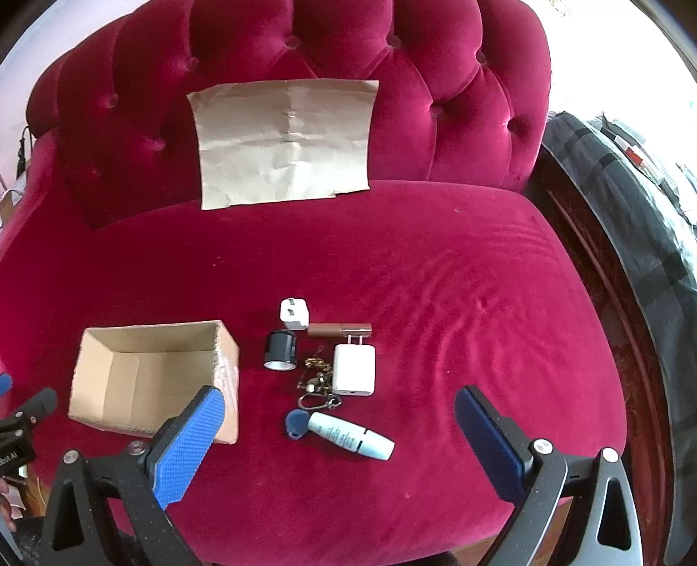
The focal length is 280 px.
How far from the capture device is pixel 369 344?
31.4 cm

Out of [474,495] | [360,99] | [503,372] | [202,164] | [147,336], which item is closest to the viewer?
[474,495]

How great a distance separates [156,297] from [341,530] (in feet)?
1.263

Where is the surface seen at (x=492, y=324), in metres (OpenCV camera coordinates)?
(0.192, 0.052, 0.332)

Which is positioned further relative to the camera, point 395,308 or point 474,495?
point 395,308

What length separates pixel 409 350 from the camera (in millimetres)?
311

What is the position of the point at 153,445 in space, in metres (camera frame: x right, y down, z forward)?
(-0.061, 0.049, 0.060)

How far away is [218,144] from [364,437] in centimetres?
49.6

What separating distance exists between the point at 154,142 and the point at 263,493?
1.978 ft

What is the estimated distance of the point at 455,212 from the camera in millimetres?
451

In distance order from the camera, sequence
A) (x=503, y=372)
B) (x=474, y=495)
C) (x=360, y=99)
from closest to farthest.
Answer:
(x=474, y=495) → (x=503, y=372) → (x=360, y=99)

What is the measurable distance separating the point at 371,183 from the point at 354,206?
3.23 inches

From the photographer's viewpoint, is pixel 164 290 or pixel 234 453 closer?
pixel 234 453

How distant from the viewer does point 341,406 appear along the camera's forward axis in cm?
27.2

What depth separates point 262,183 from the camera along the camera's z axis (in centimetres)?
45.7

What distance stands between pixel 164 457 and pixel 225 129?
0.489 metres

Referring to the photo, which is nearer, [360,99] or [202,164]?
[360,99]

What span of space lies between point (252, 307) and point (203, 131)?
328mm

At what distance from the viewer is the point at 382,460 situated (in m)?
0.239

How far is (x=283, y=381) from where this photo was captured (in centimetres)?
28.5

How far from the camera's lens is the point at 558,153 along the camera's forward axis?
0.564 metres

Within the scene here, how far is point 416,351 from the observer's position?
1.018 ft

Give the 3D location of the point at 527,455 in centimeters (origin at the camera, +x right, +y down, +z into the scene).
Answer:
(5.5, 5.0, 5.9)
